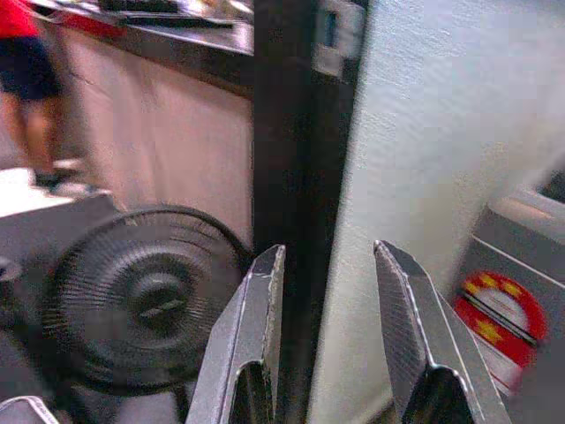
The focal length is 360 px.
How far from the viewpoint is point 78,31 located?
99.6 cm

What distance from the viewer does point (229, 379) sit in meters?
0.07

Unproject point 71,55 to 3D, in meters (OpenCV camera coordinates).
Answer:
(-0.692, -0.502, 1.155)

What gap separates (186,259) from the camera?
22.86 inches

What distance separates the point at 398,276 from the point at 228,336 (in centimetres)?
4.2

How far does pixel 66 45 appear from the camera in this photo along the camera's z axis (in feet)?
3.80

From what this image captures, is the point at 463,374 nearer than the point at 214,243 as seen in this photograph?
Yes

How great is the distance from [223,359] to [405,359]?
0.123ft

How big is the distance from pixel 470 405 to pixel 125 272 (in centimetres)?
58.2

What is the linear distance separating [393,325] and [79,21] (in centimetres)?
116.9

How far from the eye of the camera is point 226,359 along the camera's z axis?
6.9cm

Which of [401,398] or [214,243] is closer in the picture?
[401,398]

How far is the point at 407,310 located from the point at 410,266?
1.6 centimetres

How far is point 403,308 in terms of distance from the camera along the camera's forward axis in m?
0.08

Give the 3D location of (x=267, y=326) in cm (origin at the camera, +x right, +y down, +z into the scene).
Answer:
(-0.4, 2.4, 7.5)

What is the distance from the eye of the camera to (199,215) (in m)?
0.57

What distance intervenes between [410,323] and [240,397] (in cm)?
3.7

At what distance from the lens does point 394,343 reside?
84 mm

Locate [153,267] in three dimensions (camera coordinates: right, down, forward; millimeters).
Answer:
(-216, 89, 579)

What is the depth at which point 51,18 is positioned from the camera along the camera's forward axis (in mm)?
1143
